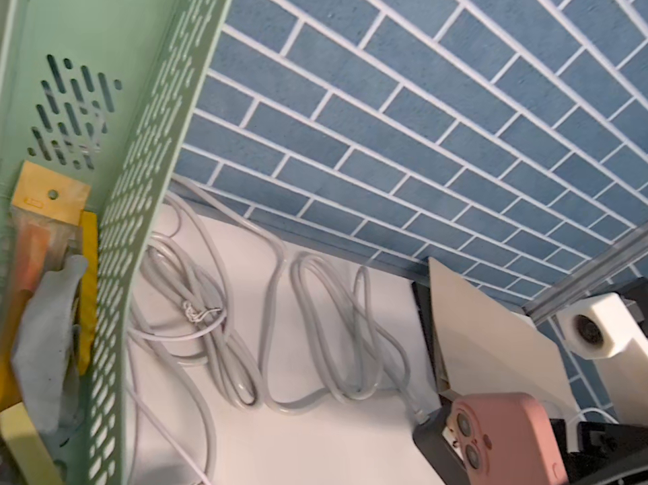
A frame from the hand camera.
Prompt: Determine whether the spot at pixel (x=2, y=90) or the spot at pixel (x=58, y=31) is closer to the camera. Tell me briefly.
Response: The spot at pixel (x=2, y=90) is closer to the camera.

Prompt: Determine whether the spot at pixel (x=352, y=334) or the spot at pixel (x=50, y=481) is closer to the camera. Tell me briefly.
Response: The spot at pixel (x=50, y=481) is closer to the camera.

Prompt: Determine whether the spot at pixel (x=291, y=365) or the spot at pixel (x=48, y=57) is closer to the camera. Tell me briefly.
Response: The spot at pixel (x=48, y=57) is closer to the camera.

Prompt: What distance separates the spot at pixel (x=330, y=363) from the camera? Tell me briefly.
Response: Approximately 45.9cm.

Prompt: Determine the distance from the spot at pixel (x=330, y=363) to the spot at pixel (x=50, y=481). Tell me briefly.
Response: roughly 26.4cm

